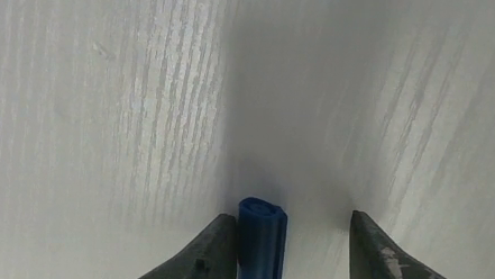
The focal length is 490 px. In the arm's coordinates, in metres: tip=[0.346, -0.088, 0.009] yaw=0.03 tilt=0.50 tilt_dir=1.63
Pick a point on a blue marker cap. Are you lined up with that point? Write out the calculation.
Blue marker cap: pixel (260, 223)
Going straight down, the gripper lands at: (291, 224)
Offset right in the image ≈ -0.008 m
Offset up in the image ≈ 0.004 m
Image right, in the arm's axes = (cos(yaw), sin(yaw)) = (cos(0.03), sin(0.03)) = (1.000, 0.030)
Image up, in the arm's axes = (-sin(yaw), cos(yaw)) = (-0.030, 1.000)
Move = offset right × image right + offset up × image up = -0.008 × (1.000, 0.030) + 0.004 × (-0.030, 1.000) = (-0.008, 0.004) m
Goal = tip + move = (0.346, -0.088) + (-0.008, 0.004) = (0.338, -0.084) m
Length of the move = √((-0.008)² + 0.004²) = 0.009 m
Lined up (within 0.02 m)? 0.009 < 0.02, so yes
